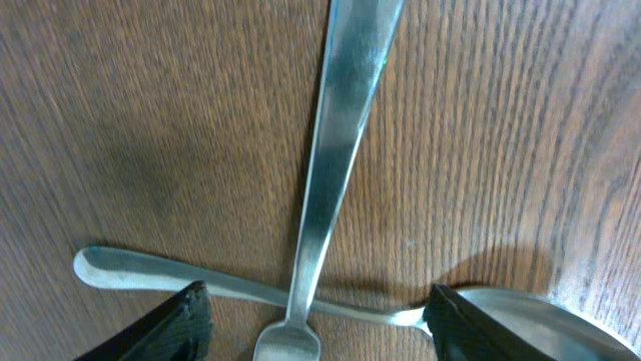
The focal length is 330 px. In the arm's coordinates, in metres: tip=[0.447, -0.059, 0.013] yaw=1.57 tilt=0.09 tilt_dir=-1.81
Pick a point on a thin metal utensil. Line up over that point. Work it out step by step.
Thin metal utensil: pixel (364, 19)
Going straight down, the gripper lands at: (322, 257)
Gap right in the image ≈ 0.010 m
Gap up in the image ≈ 0.074 m
Image right, in the arm's axes = (cos(yaw), sin(yaw)) = (cos(1.57), sin(1.57)) = (0.001, 1.000)
Image up, in the arm's axes = (-sin(yaw), cos(yaw)) = (-1.000, 0.001)
Move = gap right × image right + gap up × image up = 0.010 × (0.001, 1.000) + 0.074 × (-1.000, 0.001) = (-0.074, 0.010) m
Target = tip + move = (0.447, -0.059) + (-0.074, 0.010) = (0.373, -0.049) m
Distance to move = √((-0.074)² + 0.010²) = 0.075 m
Lined up before moving (within 0.02 m)? 0.075 ≥ 0.02, so no
